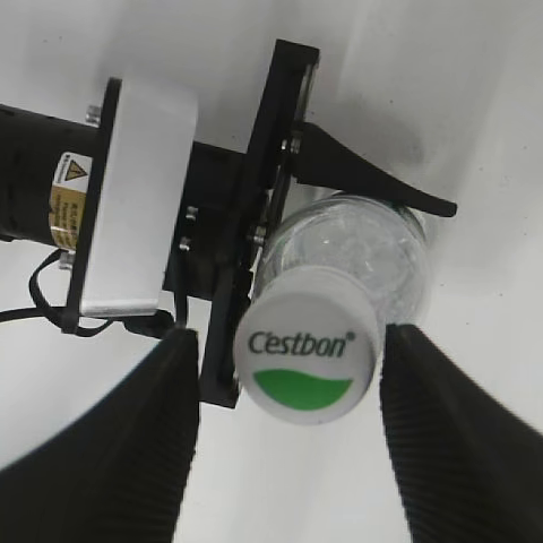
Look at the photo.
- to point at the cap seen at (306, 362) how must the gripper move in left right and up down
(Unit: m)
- 0.003 meters right; 0.004 meters up
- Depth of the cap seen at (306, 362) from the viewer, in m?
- About 0.116 meters
